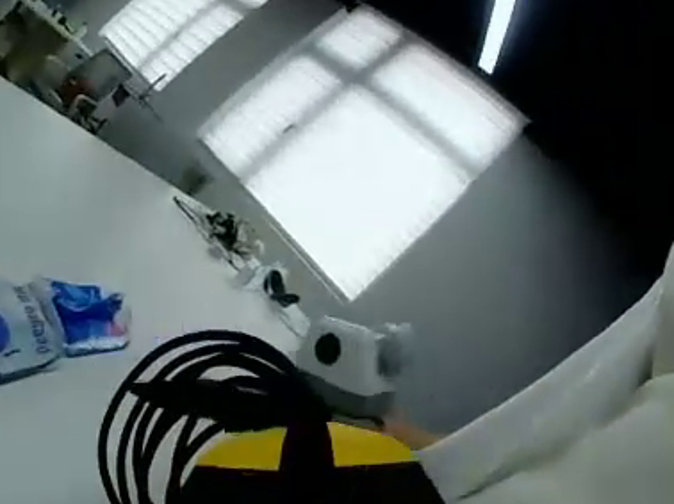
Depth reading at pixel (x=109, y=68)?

2.30 m

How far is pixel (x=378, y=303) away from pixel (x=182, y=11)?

3.33 m

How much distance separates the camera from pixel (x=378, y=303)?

2.24 m

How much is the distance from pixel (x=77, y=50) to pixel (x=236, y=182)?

1.89 m

